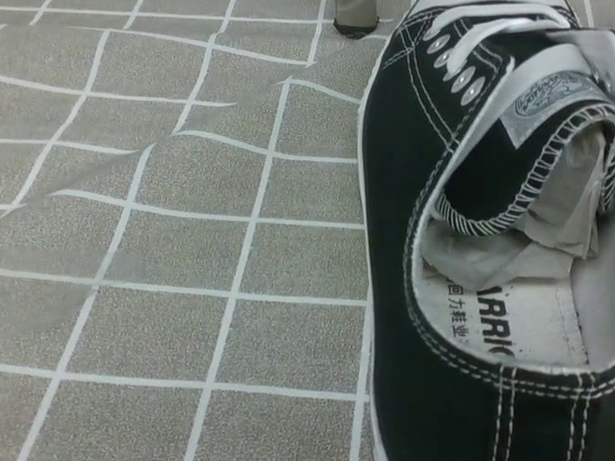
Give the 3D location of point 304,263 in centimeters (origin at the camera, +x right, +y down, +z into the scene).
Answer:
(-0.1, 1.2, 31.0)

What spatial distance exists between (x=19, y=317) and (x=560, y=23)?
21.9 centimetres

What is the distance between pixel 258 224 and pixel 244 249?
1.4 centimetres

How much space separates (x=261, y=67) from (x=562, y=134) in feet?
0.700

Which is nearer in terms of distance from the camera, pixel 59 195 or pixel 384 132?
pixel 384 132

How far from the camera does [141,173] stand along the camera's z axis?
35.0cm

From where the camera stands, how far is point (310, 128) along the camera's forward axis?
1.218ft

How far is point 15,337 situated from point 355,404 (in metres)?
0.117

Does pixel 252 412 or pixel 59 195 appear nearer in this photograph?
pixel 252 412

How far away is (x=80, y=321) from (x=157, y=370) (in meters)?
0.036

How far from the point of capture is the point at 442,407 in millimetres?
187

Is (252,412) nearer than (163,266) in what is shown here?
Yes

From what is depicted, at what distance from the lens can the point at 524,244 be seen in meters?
0.253

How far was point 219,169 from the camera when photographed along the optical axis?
352mm

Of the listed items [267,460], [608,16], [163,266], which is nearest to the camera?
[267,460]

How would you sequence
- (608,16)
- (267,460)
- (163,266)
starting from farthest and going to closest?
(608,16) > (163,266) > (267,460)

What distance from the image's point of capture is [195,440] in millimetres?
255

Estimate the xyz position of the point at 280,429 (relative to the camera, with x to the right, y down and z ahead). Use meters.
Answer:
(-0.008, 0.061, 0.257)

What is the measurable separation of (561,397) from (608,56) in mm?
119

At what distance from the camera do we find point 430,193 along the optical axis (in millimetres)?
232

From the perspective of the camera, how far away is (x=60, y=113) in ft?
1.270

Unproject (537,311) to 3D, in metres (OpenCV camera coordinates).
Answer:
(0.071, 0.025, 0.258)

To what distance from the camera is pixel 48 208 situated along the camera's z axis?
336mm
